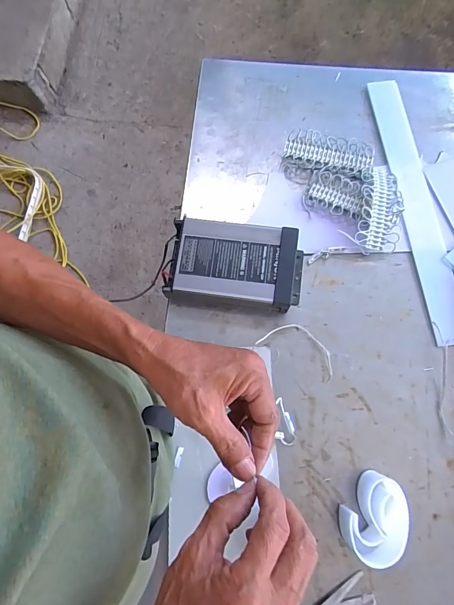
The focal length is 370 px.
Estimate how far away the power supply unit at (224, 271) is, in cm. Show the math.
Edges: (171, 259), (301, 271)
Physical span ≈ 18.6 cm
Span in the image = √((301 − 171)² + (271 − 259)²) = 131 px
Distance = focal length × physical span ÷ span in the image = 370 × 18.6 ÷ 131 = 52.5 cm
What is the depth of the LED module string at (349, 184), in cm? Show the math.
Edges: (285, 143), (400, 226)
Physical span ≈ 21.9 cm
Span in the image = √((400 − 285)² + (226 − 143)²) = 142 px
Distance = focal length × physical span ÷ span in the image = 370 × 21.9 ÷ 142 = 57.1 cm
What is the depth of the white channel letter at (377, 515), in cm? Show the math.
Edges: (373, 470), (373, 569)
Physical span ≈ 11.7 cm
Span in the image = 569 − 470 = 99 px
Distance = focal length × physical span ÷ span in the image = 370 × 11.7 ÷ 99 = 43.7 cm
